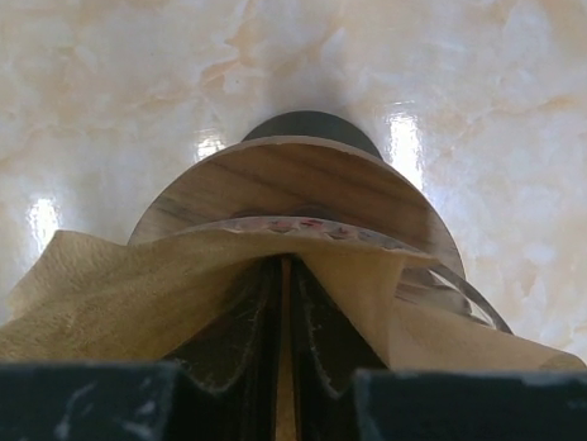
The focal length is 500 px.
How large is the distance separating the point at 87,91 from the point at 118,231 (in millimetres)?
81

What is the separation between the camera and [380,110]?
26.3 cm

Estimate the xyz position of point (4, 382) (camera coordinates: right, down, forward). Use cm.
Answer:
(-2.0, 1.1, 3.4)

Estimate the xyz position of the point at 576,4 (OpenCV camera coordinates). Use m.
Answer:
(0.143, -0.109, 0.242)

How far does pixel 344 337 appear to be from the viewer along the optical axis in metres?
0.088

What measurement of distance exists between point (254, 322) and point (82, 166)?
0.223 meters

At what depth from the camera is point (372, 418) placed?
33 mm

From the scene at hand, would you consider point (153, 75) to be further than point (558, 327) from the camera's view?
No

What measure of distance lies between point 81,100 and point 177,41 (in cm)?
6.4

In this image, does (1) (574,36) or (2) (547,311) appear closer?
(1) (574,36)

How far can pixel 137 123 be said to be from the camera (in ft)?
0.892

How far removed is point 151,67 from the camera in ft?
0.860

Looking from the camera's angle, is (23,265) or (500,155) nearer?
(500,155)

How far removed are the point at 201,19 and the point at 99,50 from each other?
58 mm

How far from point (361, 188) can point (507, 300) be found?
18.5 centimetres

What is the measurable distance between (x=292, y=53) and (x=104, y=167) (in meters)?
0.124

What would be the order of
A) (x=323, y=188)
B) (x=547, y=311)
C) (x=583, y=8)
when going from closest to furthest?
(x=323, y=188) → (x=583, y=8) → (x=547, y=311)

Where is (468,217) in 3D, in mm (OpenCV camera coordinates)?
(99, -2, 280)

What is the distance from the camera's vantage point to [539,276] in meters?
0.289

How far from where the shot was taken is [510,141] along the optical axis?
0.265 meters

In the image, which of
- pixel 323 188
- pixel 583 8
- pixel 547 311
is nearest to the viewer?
pixel 323 188

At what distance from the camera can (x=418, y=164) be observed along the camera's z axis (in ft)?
0.891

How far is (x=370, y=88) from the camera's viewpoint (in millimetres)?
260
